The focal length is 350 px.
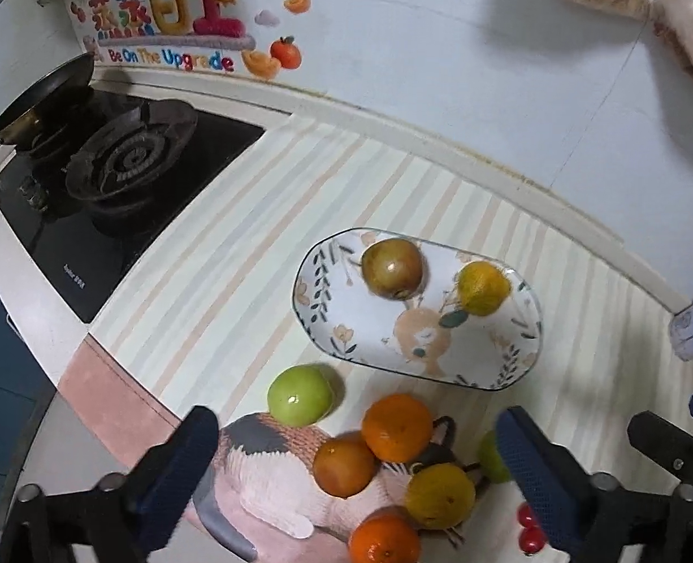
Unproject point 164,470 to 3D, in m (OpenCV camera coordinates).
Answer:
(-0.047, 0.047, 0.070)

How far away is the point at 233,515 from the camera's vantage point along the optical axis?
10.54 inches

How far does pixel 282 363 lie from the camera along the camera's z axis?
0.346 meters

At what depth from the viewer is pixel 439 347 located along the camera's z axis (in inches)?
13.80

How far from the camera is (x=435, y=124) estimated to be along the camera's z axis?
448mm

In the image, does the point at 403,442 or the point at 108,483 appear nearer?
the point at 108,483

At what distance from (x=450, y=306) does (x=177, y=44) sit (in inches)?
27.68

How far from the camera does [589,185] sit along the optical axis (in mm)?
372

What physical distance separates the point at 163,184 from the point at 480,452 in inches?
21.29

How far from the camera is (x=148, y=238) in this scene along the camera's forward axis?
415 millimetres

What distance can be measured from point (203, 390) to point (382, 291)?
0.700 feet

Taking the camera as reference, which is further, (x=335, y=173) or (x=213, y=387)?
(x=335, y=173)

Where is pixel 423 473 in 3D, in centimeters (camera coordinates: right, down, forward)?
(6.6, 16.5, 26.1)

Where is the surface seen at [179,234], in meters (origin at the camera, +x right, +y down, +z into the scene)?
(-0.221, -0.065, 0.421)

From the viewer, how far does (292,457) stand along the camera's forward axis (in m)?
0.301

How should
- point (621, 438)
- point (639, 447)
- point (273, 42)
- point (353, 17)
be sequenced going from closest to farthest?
point (639, 447) → point (621, 438) → point (353, 17) → point (273, 42)

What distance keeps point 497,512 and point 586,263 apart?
14.31 inches

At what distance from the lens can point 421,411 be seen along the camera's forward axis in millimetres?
287

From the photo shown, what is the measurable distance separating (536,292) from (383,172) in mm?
267

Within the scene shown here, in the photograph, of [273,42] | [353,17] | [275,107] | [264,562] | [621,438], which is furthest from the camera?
[275,107]

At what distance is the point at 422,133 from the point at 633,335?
1.409 feet

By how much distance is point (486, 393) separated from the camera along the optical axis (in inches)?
13.17

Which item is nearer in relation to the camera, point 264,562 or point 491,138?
point 264,562
